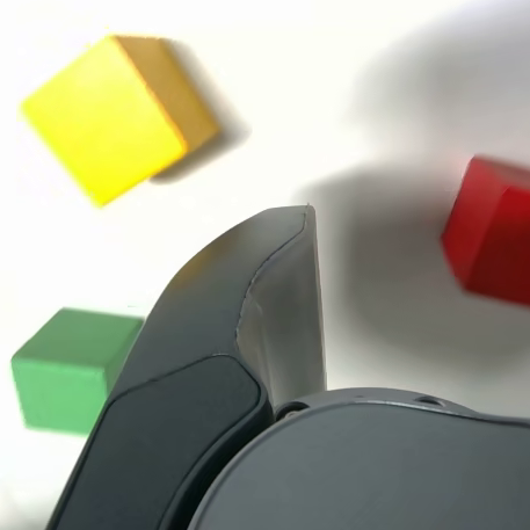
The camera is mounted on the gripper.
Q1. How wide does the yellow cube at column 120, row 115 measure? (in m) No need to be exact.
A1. approximately 0.05 m

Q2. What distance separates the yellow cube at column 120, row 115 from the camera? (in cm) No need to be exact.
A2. approximately 14 cm

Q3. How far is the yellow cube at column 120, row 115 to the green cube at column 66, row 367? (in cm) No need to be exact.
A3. approximately 11 cm

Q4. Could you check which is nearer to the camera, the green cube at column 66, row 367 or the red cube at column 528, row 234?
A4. the red cube

